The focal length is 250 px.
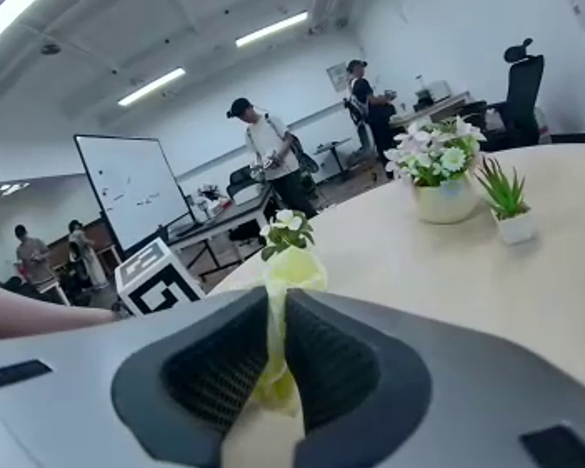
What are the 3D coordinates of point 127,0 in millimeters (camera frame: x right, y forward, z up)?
(-1955, 1747, 2591)

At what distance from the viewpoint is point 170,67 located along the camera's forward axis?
12.340ft

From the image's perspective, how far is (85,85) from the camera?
306.4 centimetres

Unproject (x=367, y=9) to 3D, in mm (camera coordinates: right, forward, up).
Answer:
(1468, 3297, 3955)

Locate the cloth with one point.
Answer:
(294, 268)

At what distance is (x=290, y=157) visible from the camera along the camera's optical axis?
2.472m

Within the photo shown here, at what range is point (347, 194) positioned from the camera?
3893 mm

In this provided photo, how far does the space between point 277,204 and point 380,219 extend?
6.841 ft

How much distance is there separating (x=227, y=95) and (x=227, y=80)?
1.063 ft

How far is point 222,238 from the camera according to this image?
3.996m

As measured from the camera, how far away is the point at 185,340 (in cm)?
7.3

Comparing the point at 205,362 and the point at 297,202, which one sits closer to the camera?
the point at 205,362

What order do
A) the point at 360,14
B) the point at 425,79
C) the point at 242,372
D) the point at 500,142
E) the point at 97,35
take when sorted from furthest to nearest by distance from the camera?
the point at 360,14
the point at 425,79
the point at 97,35
the point at 500,142
the point at 242,372

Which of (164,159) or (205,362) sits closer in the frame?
(205,362)

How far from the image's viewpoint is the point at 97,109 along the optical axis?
3.744m

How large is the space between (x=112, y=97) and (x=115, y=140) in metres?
3.364

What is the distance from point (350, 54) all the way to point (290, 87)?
1.545 m

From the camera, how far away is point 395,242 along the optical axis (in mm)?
501
